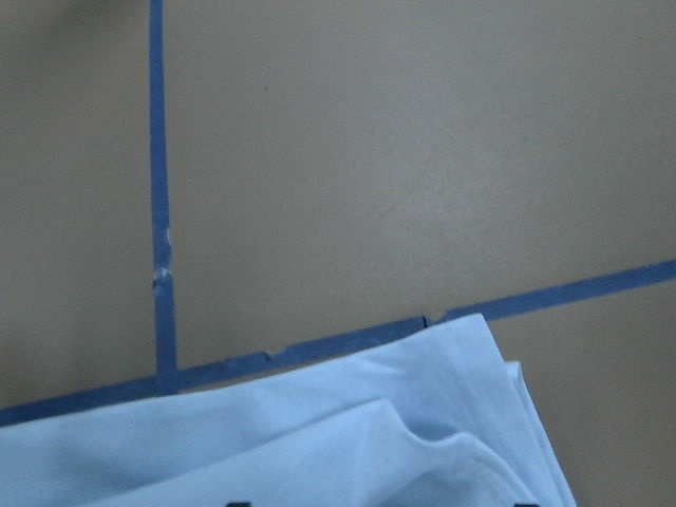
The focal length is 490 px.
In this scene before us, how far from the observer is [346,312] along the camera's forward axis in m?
0.242

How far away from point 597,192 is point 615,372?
10.0cm

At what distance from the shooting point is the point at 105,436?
0.720ft

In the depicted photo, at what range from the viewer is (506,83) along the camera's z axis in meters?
0.312

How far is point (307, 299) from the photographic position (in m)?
0.247

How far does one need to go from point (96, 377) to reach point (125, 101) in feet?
0.627

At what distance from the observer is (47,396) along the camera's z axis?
0.232m

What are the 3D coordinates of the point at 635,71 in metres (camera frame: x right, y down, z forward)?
(0.188, -0.115, 0.308)

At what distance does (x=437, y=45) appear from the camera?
335 mm

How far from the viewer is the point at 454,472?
20.1 cm

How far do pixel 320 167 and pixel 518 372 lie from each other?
0.511 ft

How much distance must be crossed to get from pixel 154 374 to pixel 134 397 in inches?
0.52

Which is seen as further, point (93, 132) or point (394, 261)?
point (93, 132)

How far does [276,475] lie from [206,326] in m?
0.080

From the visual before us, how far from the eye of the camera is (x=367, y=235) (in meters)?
0.264

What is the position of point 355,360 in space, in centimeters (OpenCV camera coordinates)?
(0.7, 5.1, 22.8)

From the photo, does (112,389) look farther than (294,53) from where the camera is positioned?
No

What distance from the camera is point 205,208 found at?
28.1 centimetres

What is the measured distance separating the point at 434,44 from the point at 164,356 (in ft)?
0.866

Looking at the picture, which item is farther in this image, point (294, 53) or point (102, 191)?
point (294, 53)

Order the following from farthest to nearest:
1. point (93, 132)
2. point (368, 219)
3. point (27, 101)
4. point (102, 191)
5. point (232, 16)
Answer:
point (232, 16), point (27, 101), point (93, 132), point (102, 191), point (368, 219)

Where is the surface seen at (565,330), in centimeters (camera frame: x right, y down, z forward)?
(10.6, 3.7, 22.9)

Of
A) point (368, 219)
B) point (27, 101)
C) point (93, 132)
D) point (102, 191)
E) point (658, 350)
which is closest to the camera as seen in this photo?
point (658, 350)
